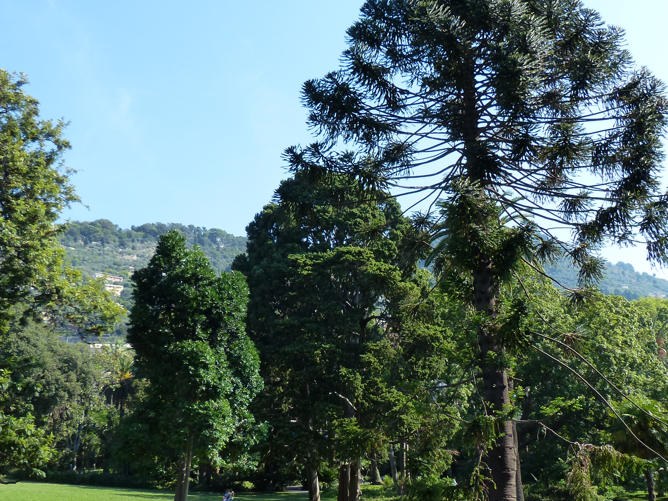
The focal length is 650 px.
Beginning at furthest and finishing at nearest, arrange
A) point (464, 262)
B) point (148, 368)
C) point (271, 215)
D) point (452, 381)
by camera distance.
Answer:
point (271, 215)
point (452, 381)
point (148, 368)
point (464, 262)

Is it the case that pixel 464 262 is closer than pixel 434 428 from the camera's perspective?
Yes

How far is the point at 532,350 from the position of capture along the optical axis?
2936cm

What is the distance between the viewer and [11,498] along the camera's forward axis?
3494 cm

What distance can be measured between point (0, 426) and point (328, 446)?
12.6 m

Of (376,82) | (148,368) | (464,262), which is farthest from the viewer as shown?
(148,368)

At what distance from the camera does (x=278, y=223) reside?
3434 cm

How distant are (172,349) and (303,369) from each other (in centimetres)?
817

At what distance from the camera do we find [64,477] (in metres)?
58.9

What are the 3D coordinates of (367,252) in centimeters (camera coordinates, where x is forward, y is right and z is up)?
(2897, 155, -9)

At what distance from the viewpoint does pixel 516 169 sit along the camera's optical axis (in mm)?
15112

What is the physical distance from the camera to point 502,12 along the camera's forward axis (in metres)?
14.4

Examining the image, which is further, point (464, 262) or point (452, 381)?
point (452, 381)

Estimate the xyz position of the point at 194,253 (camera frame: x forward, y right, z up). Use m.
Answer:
(23.37, -4.94, -0.12)

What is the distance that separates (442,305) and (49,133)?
19272 millimetres

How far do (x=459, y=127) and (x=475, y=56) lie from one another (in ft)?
5.62

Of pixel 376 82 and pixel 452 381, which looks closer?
pixel 376 82

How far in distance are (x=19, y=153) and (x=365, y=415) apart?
17.6 m

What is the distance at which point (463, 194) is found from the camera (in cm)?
1261

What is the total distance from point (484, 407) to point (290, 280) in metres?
18.1

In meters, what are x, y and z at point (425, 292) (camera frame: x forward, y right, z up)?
(17.01, 2.43, -1.10)

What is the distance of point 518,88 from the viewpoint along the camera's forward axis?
1399cm

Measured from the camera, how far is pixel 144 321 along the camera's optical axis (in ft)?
74.0
